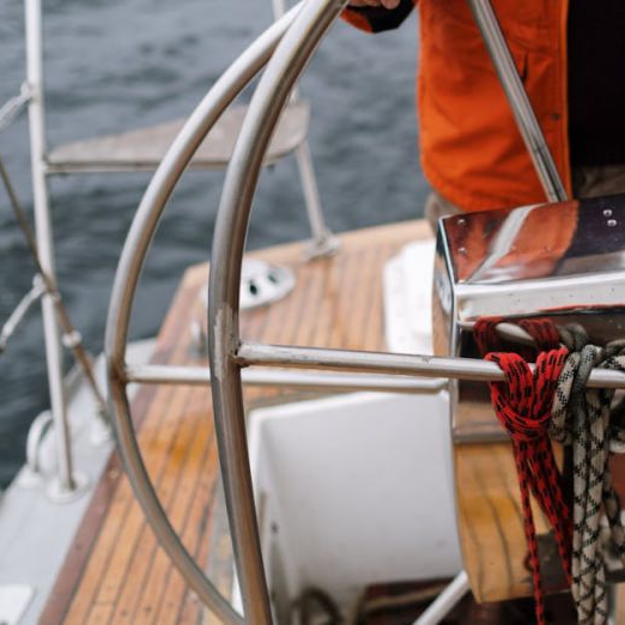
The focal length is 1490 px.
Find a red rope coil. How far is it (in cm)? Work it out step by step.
Location: (535, 450)
Edge pixels: (519, 355), (545, 620)
Size in pixels = sqrt((545 - 519)^2 + (620 - 355)^2) = 266 px
True size ≈ 21.3 cm
Distance = focal length * true size / size in pixels = 1490 * 21.3 / 266 = 119.3 cm
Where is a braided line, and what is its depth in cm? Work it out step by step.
Location: (594, 456)
Edge pixels: (596, 622), (613, 344)
Size in pixels = sqrt((613 - 596)^2 + (622 - 344)^2) = 279 px
True size ≈ 22.7 cm
Distance = focal length * true size / size in pixels = 1490 * 22.7 / 279 = 121.2 cm
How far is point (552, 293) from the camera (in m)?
1.21
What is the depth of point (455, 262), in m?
1.24
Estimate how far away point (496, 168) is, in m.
1.57
